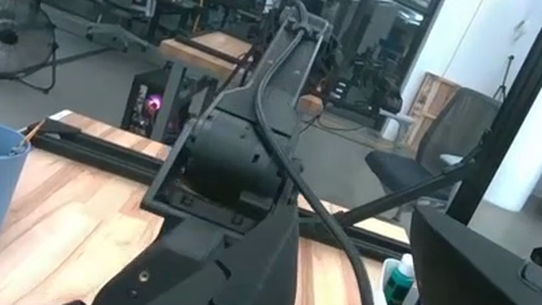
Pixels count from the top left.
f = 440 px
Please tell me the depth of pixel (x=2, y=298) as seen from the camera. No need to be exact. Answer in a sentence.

The camera is separated from pixel (x=2, y=298) by 0.5 m.

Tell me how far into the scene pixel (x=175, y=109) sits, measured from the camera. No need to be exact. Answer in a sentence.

The depth at pixel (x=175, y=109) is 2.0 m.

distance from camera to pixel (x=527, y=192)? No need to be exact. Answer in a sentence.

The distance from the camera to pixel (x=527, y=192) is 4.1 m.

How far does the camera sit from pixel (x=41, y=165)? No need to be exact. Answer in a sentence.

From where the picture was taken, pixel (x=41, y=165) is about 0.7 m away.

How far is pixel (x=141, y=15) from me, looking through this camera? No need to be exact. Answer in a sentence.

The z-distance from the camera to pixel (x=141, y=15) is 4.5 m.

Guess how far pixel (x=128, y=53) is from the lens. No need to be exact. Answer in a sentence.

From the viewpoint of this photo, pixel (x=128, y=53) is 4.8 m away.

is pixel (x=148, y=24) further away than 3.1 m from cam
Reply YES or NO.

YES

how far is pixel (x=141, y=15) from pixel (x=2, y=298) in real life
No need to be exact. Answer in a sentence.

A straight line from pixel (x=2, y=298) to pixel (x=141, y=15) would be 4.4 m long.

